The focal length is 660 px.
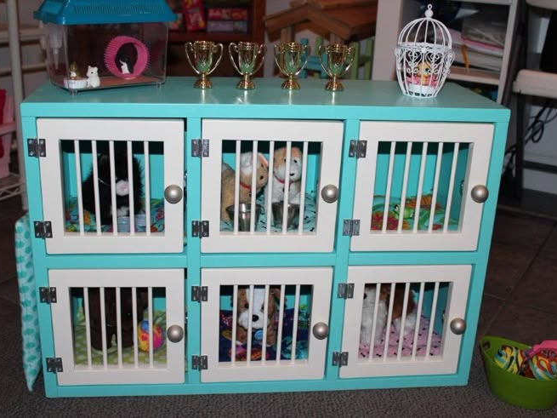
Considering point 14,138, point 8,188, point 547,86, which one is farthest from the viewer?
point 14,138

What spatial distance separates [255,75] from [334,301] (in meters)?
1.91

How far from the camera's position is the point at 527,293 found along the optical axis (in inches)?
78.0

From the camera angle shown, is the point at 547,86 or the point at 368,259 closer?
the point at 368,259

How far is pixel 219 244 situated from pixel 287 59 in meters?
0.41

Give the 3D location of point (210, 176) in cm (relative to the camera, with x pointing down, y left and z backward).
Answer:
(-6, 13, -126)

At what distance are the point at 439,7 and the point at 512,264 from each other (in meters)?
1.01

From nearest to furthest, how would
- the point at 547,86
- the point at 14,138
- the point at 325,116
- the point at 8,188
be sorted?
the point at 325,116, the point at 547,86, the point at 8,188, the point at 14,138

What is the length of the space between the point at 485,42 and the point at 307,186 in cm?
110

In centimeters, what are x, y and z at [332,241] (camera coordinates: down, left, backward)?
(7, -11, -134)

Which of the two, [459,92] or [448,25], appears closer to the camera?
[459,92]

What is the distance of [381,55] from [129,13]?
1178 millimetres

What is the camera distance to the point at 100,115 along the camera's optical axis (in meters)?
1.21

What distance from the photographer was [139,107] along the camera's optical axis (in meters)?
1.21

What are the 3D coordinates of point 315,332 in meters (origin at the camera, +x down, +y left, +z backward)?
(0.26, -0.08, -1.38)

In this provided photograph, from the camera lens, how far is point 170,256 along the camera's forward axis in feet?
4.29

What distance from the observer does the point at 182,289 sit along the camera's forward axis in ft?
4.37

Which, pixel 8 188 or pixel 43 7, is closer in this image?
pixel 43 7

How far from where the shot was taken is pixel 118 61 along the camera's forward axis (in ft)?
4.44

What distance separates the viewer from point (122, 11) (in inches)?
51.2

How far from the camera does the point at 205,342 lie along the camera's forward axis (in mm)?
1373

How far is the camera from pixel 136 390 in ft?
4.60

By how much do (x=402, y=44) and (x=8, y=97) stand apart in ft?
5.27
